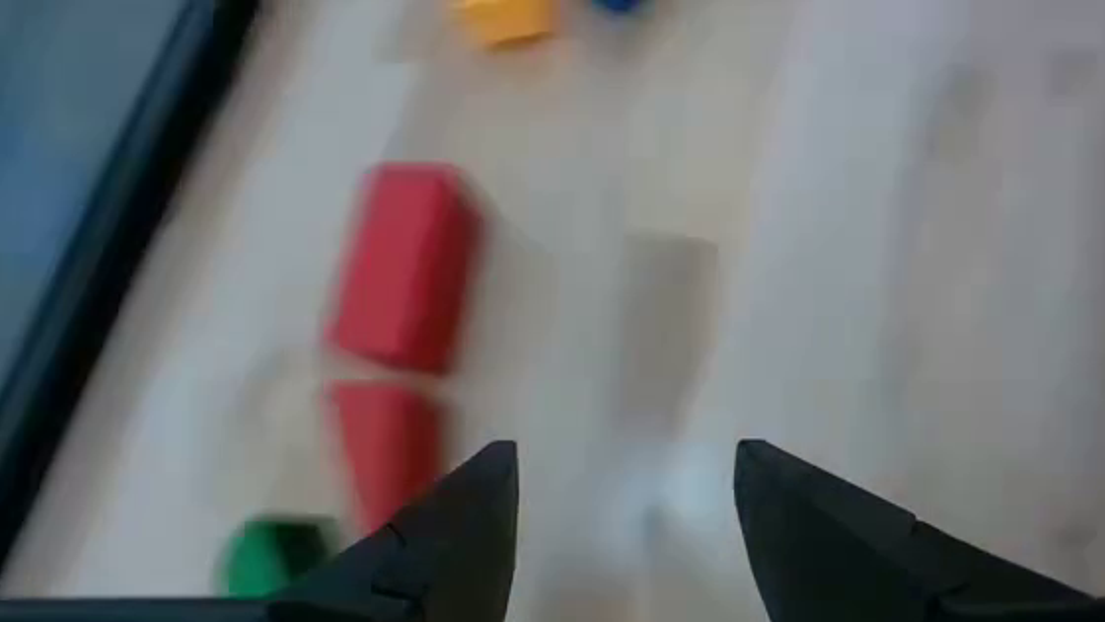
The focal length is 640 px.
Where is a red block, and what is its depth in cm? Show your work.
Position in the image: (417, 230)
Edge pixels: (386, 364), (433, 164)
Apparent size = sqrt((433 - 386)**2 + (364 - 164)**2) = 205 px
Actual size ~ 6.3 cm
Depth = focal length * actual size / apparent size = 640 * 6.3 / 205 = 19.7 cm
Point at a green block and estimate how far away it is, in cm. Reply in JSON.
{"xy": [277, 549], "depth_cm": 17.4}
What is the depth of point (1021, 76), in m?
0.185
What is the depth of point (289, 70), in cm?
26.8
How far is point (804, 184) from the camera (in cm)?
19.3
